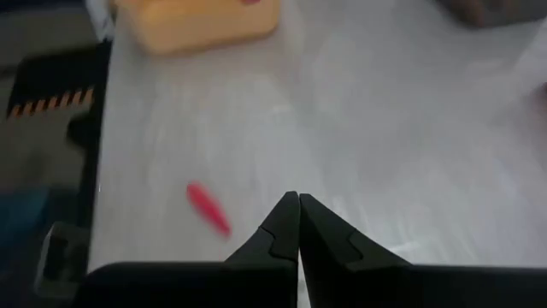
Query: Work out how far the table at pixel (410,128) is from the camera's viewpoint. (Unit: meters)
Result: Roughly 0.280m.
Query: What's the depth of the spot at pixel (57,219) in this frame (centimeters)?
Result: Roughly 20.9cm.
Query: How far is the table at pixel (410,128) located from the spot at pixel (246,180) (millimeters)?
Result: Roughly 173mm.
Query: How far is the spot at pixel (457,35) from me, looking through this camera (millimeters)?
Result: Roughly 350mm.
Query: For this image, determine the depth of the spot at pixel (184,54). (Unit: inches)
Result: Roughly 13.7in.
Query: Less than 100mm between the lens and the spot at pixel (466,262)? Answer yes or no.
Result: No.
